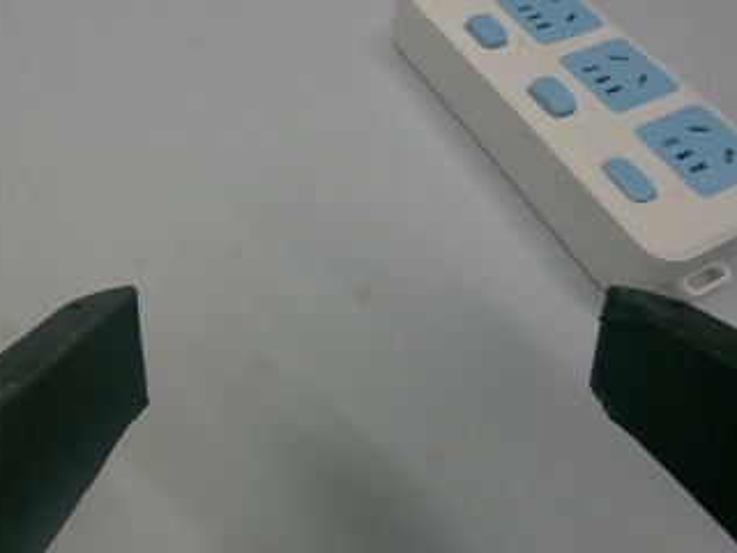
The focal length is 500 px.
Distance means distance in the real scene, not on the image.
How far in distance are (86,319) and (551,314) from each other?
15.1 cm

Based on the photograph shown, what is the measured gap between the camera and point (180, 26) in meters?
0.239

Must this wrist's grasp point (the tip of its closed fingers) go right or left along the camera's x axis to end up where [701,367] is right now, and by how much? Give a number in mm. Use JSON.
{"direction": "right", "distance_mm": 49}

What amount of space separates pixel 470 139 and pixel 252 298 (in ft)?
0.386

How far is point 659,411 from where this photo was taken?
83 mm

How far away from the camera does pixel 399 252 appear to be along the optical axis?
187 millimetres

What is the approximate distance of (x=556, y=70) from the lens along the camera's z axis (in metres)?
0.200

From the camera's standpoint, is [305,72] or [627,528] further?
[305,72]

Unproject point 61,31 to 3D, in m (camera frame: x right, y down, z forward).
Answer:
(-0.149, -0.119, 0.229)

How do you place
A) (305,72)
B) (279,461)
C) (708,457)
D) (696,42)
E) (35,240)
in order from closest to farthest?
(708,457) < (279,461) < (35,240) < (305,72) < (696,42)

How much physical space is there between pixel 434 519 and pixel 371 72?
18.9 cm

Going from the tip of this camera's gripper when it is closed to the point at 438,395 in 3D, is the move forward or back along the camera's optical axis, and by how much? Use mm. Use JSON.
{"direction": "forward", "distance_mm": 49}

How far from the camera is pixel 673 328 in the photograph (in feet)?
0.262

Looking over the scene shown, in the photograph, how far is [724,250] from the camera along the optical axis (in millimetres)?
179

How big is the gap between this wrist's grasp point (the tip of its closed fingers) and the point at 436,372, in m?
0.062

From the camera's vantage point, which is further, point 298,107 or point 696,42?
point 696,42

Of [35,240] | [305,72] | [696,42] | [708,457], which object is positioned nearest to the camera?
[708,457]

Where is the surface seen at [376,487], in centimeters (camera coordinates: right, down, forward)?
(0.2, 6.1, 14.5)

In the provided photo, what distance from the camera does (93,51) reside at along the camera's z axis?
22.4 cm

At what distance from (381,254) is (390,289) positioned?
1.5cm

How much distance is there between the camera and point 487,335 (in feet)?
0.571

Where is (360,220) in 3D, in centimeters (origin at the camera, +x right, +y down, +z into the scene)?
(-0.4, -2.2, 19.2)

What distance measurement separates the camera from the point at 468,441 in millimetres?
155

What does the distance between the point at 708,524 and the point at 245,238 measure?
169 mm

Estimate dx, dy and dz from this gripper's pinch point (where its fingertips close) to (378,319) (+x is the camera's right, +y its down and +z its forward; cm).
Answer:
(0.5, 0.8, 6.0)

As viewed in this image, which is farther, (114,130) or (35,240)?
(114,130)

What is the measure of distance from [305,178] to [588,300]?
11.5 centimetres
